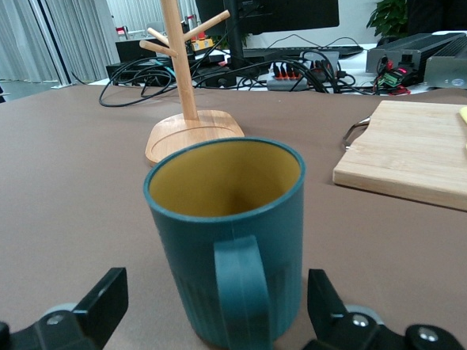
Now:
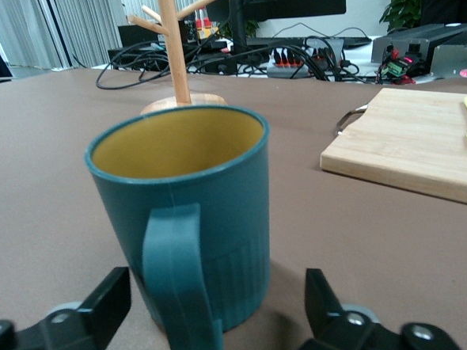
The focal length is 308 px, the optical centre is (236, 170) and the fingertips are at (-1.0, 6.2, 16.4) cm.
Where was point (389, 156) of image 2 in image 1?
[397, 169]
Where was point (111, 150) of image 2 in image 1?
[159, 185]
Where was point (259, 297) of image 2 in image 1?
[294, 311]
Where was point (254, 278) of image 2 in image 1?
[292, 295]
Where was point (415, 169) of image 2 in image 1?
[423, 182]
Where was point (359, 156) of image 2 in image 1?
[369, 170]
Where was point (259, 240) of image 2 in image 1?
[297, 261]
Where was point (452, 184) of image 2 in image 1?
[458, 195]
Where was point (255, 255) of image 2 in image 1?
[294, 275]
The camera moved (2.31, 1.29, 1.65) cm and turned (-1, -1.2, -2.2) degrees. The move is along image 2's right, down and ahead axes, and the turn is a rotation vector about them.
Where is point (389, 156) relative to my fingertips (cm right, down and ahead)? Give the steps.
Same point in image 1: (397, 169)
Lens distortion: small
Corrected for the turn = (397, 169) rotated by (1, 1.2, 2.2) degrees = (405, 170)
Disparity in x = 405 - 389 = 16 px
Pixels from centre = 405 - 236 = 169 px
Depth = (focal length · move right - pixels from centre · move ahead) / disparity = (308 · 2.31 - 169 · 1.65) / 16 = (711.48 - 278.85) / 16 = 432.63 / 16 = 27.0 cm
Right of the camera = (x - centre x) · depth / focal length = (389 - 236) · 27.0 / 308 = 13.4 cm
Down from the camera = (y - centre y) · depth / focal length = (156 - 170) · 27.0 / 308 = -1.2 cm
From the fingertips = (right, down, depth) - fingertips = (13.4, -1.2, 27.0) - (-1.0, 6.2, 16.4) = (14.4, -7.4, 10.6) cm
Between the fingers? no
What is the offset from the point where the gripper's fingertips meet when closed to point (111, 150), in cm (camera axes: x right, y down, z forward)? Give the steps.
Same point in image 1: (159, 185)
Lens distortion: small
Corrected for the turn = (159, 185) rotated by (1, 1.2, 2.2) degrees = (165, 177)
Disparity in x = 165 - 111 = 54 px
Pixels from centre = 165 - 236 = -71 px
Depth = (focal length · move right - pixels from centre · move ahead) / disparity = (308 · 2.31 - (-71) · 1.65) / 54 = (711.48 - (-117.15)) / 54 = 828.63 / 54 = 15.3 cm
Right of the camera = (x - centre x) · depth / focal length = (111 - 236) · 15.3 / 308 = -6.2 cm
Down from the camera = (y - centre y) · depth / focal length = (150 - 170) · 15.3 / 308 = -1.0 cm
From the fingertips = (right, down, depth) - fingertips = (-6.2, -1.0, 15.3) - (-1.0, 6.2, 16.4) = (-5.2, -7.2, -1.1) cm
Between the fingers? no
